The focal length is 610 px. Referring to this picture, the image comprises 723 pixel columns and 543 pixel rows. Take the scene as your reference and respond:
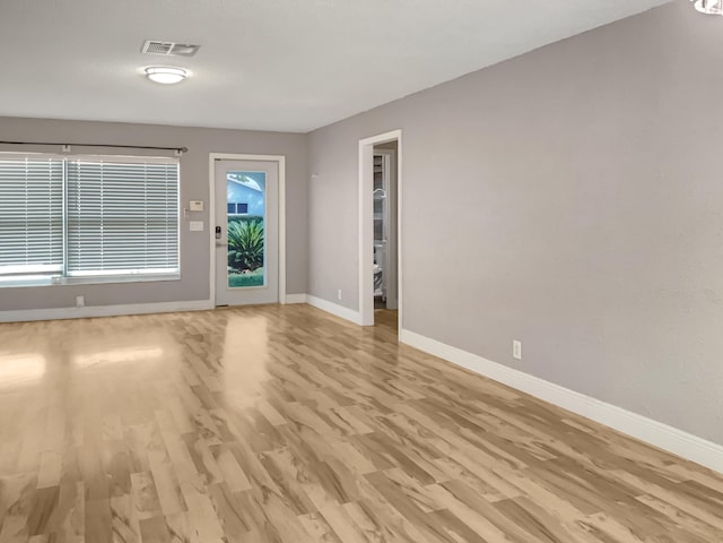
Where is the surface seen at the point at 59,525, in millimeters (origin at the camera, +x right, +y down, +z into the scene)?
(-1224, 1027, 2453)

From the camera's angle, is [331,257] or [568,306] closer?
[568,306]

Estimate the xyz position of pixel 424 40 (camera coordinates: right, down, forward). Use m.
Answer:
(0.42, -1.53, 4.01)

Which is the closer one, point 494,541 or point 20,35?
point 494,541

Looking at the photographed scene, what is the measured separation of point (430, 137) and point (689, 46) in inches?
101

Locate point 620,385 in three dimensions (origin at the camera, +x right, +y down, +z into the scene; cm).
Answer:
(153, 67, 357)

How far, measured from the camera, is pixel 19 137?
7148mm

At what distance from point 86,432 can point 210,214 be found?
16.3ft

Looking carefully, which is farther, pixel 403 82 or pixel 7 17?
pixel 403 82

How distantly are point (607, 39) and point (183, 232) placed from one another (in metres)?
5.91

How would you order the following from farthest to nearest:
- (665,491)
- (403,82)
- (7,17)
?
(403,82) → (7,17) → (665,491)

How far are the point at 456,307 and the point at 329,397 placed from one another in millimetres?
1513

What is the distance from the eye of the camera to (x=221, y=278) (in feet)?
27.5

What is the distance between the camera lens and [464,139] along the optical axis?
5012 mm

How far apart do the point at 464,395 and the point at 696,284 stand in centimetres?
172

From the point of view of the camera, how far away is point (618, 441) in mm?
3395

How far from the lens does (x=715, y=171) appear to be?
3.02 metres

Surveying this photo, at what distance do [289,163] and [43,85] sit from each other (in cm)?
363

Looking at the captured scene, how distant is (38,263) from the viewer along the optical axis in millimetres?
7387

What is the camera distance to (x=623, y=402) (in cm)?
356

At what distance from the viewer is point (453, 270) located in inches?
205

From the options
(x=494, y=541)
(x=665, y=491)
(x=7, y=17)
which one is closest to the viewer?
(x=494, y=541)

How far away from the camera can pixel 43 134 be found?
726 centimetres
